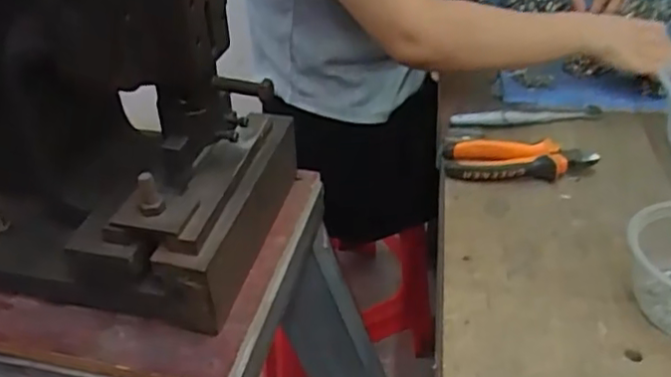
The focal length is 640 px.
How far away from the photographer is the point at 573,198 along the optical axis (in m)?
0.612

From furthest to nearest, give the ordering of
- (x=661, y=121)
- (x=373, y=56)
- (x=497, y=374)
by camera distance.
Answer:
(x=373, y=56)
(x=661, y=121)
(x=497, y=374)

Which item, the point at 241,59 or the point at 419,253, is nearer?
the point at 241,59

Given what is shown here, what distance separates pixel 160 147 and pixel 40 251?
15.1cm

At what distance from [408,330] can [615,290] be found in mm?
776

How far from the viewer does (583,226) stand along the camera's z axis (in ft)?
1.901

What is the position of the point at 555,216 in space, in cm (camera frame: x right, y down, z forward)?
(20.1, 2.6, 58.3)

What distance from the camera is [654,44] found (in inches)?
29.65

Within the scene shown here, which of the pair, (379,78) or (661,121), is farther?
(379,78)

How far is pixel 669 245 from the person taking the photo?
508 millimetres

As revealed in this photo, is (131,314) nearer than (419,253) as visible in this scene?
Yes

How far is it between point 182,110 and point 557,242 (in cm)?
33.9

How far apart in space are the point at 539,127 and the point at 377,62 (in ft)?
0.918

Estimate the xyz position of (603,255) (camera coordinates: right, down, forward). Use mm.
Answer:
(234, 58, 555)

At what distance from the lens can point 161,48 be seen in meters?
0.463

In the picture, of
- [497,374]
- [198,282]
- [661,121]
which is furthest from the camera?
[661,121]

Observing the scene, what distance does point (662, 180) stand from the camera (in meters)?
0.641

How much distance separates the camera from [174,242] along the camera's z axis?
0.501m

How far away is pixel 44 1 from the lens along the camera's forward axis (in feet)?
1.432

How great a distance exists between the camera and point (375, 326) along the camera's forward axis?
1.263 m

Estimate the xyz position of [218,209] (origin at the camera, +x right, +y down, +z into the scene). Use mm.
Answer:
(-95, 17, 521)

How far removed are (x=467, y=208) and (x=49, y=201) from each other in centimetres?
38.7

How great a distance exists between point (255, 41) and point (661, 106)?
0.525 meters
